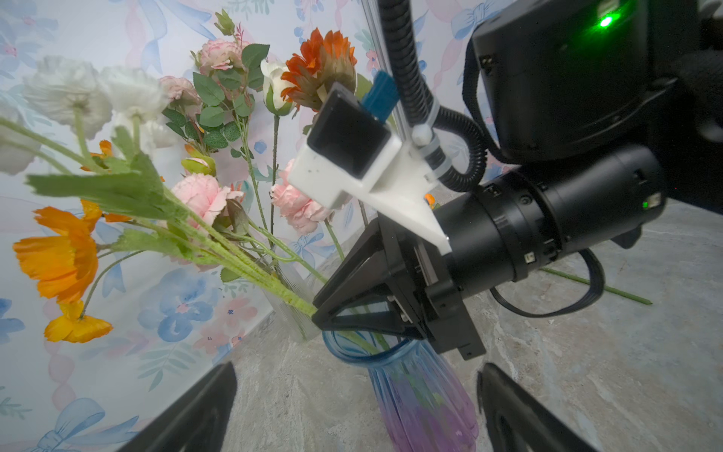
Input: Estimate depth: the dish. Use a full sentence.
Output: I don't see any dish in this image.
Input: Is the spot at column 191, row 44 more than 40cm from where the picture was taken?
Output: yes
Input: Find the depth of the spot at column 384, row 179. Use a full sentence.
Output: The spot at column 384, row 179 is at a depth of 12.4cm.
